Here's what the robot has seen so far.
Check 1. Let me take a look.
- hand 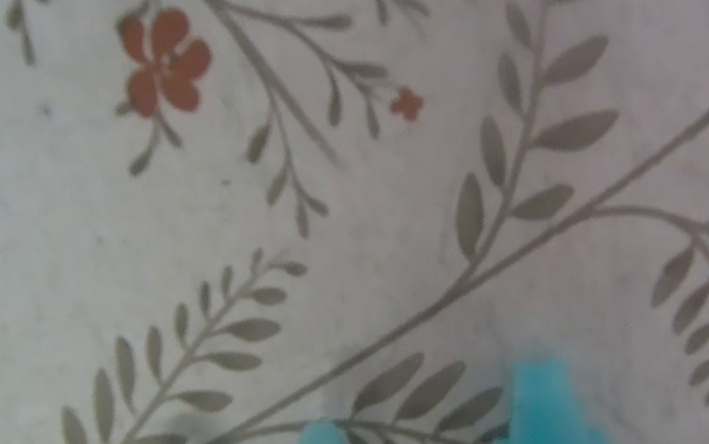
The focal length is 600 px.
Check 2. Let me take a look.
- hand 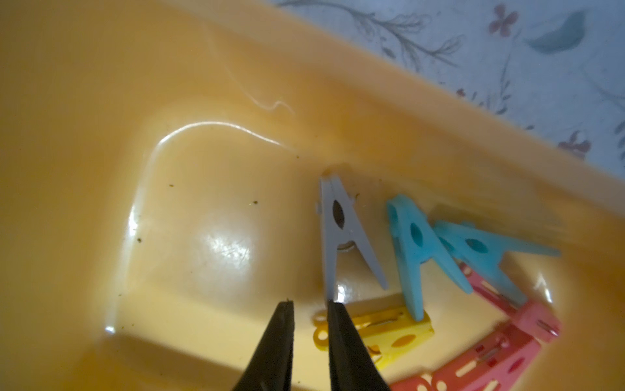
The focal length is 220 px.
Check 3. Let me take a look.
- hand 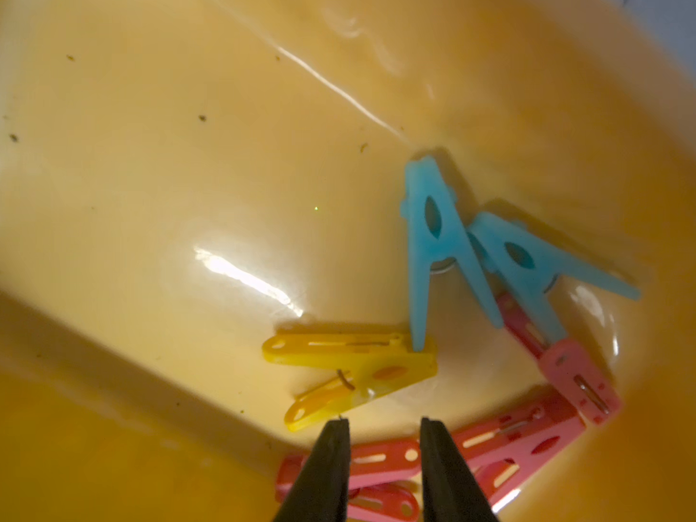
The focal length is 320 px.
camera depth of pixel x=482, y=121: 3.7 in.
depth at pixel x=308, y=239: 4.2 in.
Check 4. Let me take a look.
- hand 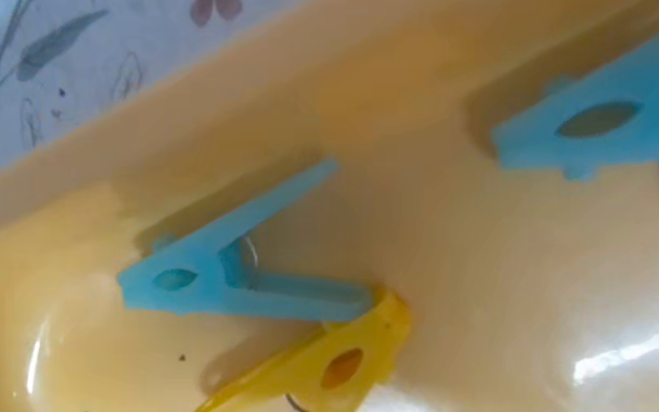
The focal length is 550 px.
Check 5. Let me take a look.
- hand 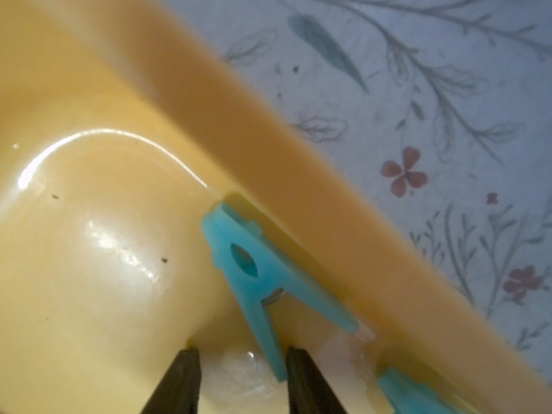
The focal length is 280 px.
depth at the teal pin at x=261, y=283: 3.1 in.
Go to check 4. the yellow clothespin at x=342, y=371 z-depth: 4.6 in.
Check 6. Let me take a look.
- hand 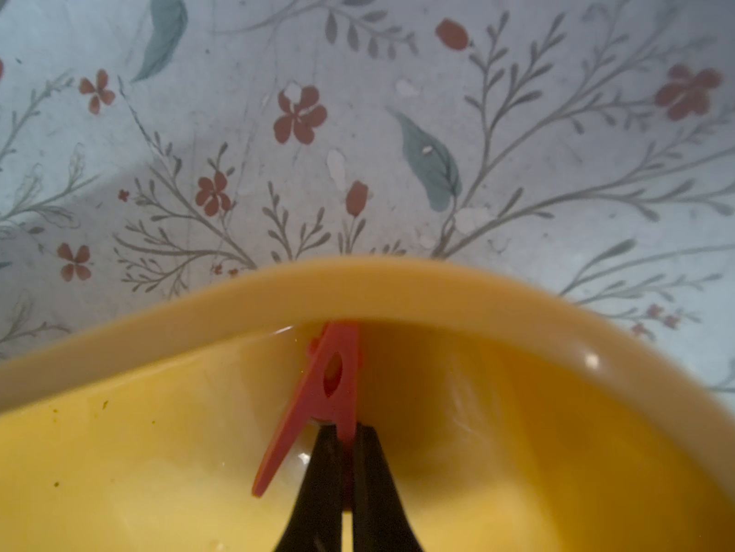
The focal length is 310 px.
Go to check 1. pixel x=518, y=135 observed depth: 3.2 in.
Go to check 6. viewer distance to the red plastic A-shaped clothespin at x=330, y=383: 3.7 in.
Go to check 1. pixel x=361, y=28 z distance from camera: 3.3 in.
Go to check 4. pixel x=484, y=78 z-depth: 4.2 in.
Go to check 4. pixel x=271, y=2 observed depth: 4.5 in.
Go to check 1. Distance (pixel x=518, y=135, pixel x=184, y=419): 2.5 in.
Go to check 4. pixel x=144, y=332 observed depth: 5.2 in.
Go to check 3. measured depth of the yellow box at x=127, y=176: 4.2 in.
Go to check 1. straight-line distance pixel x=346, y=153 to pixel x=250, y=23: 0.8 in.
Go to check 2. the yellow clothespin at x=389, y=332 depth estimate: 4.0 in.
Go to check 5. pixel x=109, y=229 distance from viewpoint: 3.2 in.
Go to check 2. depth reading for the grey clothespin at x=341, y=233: 4.0 in.
